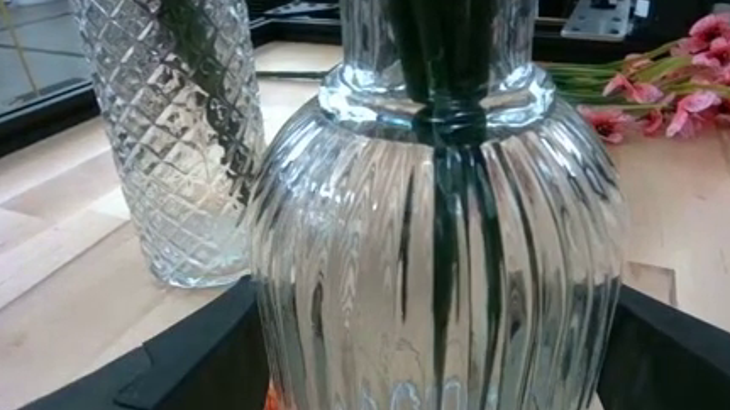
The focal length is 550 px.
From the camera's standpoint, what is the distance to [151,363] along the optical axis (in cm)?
7.0

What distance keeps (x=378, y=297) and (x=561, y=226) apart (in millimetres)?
27

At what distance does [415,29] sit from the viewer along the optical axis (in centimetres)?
7.1

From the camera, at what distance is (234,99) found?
0.19m

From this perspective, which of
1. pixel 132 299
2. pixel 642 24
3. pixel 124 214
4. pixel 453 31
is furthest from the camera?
pixel 642 24

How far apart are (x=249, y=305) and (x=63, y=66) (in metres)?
3.85

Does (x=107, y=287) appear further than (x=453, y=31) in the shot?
Yes

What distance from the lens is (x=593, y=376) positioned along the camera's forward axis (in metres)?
0.09

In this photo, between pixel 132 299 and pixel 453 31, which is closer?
pixel 453 31

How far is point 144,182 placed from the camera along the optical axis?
0.20m

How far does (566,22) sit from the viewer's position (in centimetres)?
48.4

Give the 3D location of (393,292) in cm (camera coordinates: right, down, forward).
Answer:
(0.4, 1.2, 7.5)

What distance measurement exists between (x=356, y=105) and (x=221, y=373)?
43 mm

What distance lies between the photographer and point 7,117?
0.34 metres

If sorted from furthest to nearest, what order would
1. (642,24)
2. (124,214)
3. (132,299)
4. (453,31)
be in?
1. (642,24)
2. (124,214)
3. (132,299)
4. (453,31)

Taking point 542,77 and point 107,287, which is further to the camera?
point 107,287

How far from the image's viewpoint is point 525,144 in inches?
2.99

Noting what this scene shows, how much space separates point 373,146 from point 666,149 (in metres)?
0.28

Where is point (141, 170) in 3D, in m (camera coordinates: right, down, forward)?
(-0.078, -0.012, 0.193)

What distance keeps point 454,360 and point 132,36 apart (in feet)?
0.47

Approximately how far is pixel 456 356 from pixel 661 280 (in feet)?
0.52

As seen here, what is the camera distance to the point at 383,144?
2.97 inches

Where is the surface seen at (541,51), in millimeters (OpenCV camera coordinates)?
(150, -130, 460)
